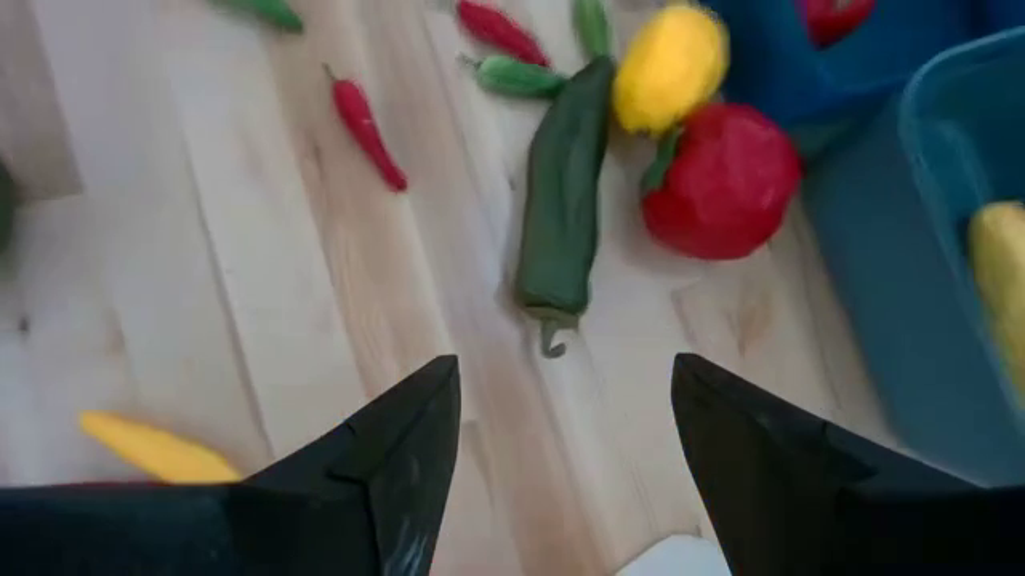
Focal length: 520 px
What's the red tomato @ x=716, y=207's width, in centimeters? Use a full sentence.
Side to side, the width of the red tomato @ x=716, y=207 is about 5.1 centimeters.
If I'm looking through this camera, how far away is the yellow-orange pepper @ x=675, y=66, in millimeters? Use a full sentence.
The z-distance from the camera to the yellow-orange pepper @ x=675, y=66 is 230 millimeters.
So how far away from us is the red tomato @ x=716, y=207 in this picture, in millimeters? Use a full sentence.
From the viewpoint of this photo, the red tomato @ x=716, y=207 is 213 millimeters away.
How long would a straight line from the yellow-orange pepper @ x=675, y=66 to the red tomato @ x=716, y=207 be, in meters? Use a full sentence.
The segment joining the yellow-orange pepper @ x=675, y=66 and the red tomato @ x=716, y=207 has a length of 0.069 meters.
